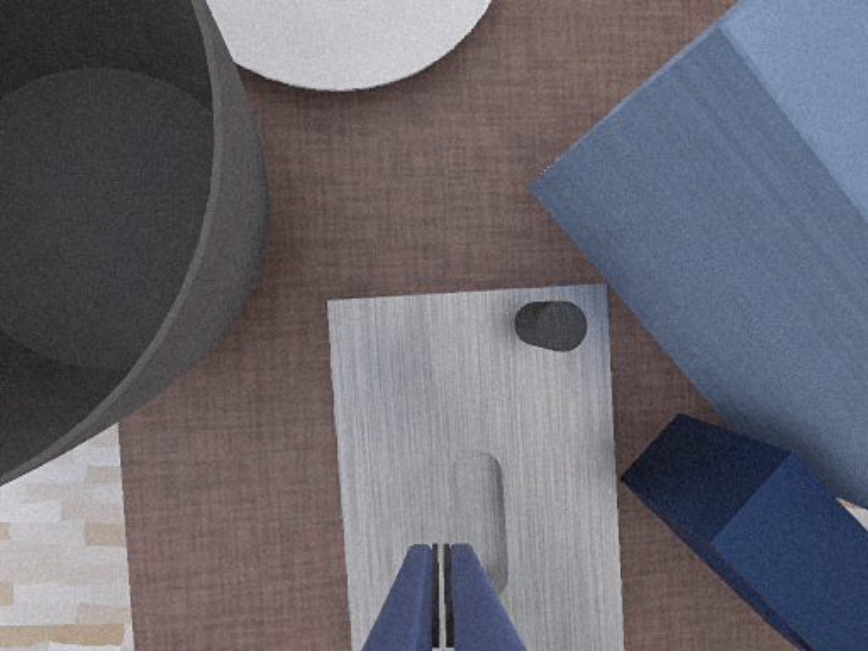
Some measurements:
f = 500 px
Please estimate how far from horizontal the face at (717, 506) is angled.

90°.

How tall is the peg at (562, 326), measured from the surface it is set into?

3.2 centimeters.

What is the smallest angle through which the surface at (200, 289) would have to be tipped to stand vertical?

1°.

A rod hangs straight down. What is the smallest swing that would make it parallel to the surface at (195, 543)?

90°.

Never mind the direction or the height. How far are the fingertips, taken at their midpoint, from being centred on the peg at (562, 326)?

7.4 centimeters.

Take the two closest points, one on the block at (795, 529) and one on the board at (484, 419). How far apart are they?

0.8 centimeters.

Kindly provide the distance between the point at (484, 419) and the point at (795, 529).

11.8 centimeters.

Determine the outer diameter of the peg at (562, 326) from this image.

1.9 centimeters.

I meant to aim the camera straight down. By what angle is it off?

6°.

